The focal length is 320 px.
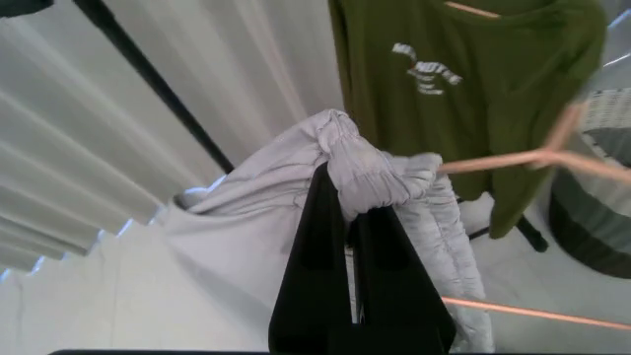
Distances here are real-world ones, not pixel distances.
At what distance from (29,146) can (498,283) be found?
5.566 ft

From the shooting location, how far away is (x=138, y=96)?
1127 millimetres

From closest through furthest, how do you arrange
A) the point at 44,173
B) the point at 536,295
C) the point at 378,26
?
the point at 378,26 < the point at 536,295 < the point at 44,173

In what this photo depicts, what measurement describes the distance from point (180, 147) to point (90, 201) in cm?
48.7

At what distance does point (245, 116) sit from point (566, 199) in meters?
1.17

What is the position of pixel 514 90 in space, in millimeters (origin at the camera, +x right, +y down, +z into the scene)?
(295, -132, 464)

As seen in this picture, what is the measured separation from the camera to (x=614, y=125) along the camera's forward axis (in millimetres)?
909

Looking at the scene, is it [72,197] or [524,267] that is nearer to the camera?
[524,267]

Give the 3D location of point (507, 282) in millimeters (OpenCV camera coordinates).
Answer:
(650, 345, 1061)

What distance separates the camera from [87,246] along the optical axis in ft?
5.28

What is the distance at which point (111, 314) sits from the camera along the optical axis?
4.573 feet

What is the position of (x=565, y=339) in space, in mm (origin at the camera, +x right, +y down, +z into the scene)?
(748, 475, 936)

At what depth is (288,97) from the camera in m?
1.32

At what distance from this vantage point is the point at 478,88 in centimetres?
52.4

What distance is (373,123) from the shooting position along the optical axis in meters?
0.75

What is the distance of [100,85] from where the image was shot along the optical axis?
1057 mm

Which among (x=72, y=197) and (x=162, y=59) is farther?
(x=72, y=197)

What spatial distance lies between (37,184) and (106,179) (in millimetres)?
235

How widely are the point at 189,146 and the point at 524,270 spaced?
4.457 feet

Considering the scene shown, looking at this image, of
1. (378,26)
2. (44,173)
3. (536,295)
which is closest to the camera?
(378,26)

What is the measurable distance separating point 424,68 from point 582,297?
0.96m

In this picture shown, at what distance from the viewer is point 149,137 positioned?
4.201 feet
